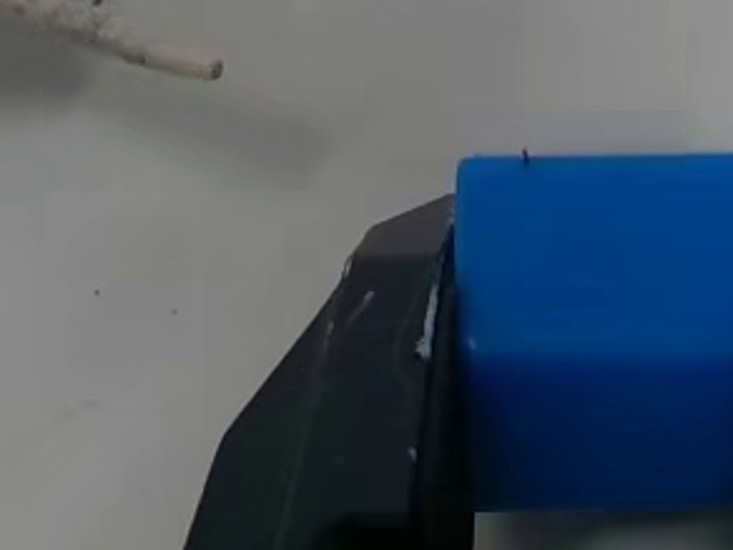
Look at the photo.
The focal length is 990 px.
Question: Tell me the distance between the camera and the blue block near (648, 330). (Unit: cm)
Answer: 7.0 centimetres

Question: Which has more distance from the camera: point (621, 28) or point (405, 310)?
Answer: point (621, 28)

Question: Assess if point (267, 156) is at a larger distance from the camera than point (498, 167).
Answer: yes

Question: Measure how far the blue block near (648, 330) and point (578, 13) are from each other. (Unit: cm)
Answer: 5.7 centimetres

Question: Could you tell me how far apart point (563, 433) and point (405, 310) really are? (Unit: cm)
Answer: 1.7 centimetres

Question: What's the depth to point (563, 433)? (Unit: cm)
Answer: 7.7 centimetres

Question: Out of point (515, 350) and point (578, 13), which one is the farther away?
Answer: point (578, 13)

